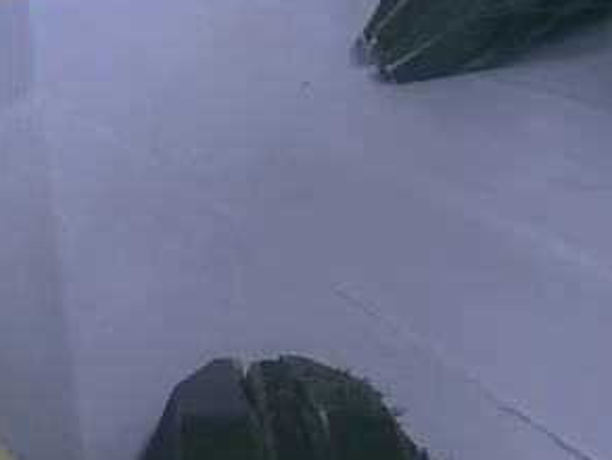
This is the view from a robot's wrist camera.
1. Is it the case that pixel (201, 172) lies farther from the camera than pixel (291, 389)?
yes
2. Compare the depth of pixel (214, 143) and pixel (502, 444). Which is farther?
pixel (214, 143)
3. Which one's further back, pixel (608, 222) or pixel (120, 412)?
pixel (608, 222)
4. Depth estimate for pixel (510, 337), please.
about 4.1 inches
5. What's the straight distance from pixel (201, 172) over to pixel (502, 444)?
about 2.1 inches
